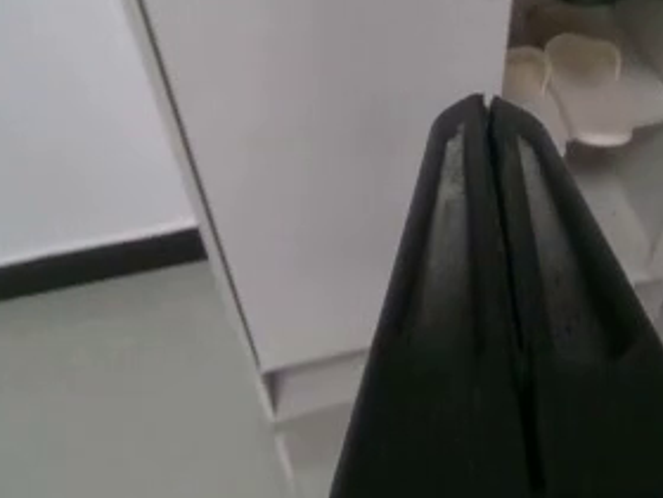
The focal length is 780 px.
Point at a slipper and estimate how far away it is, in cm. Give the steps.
Position in the image: (581, 55)
Edge pixels: (555, 96), (618, 84)
Span in pixels = √((618 − 555)² + (96 − 84)²) = 64 px
Physical span ≈ 7.1 cm
Depth = focal length × physical span / span in pixels = 780 × 7.1 / 64 = 86.5 cm
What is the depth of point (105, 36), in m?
0.780
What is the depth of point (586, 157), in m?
1.016
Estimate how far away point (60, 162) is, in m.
0.883
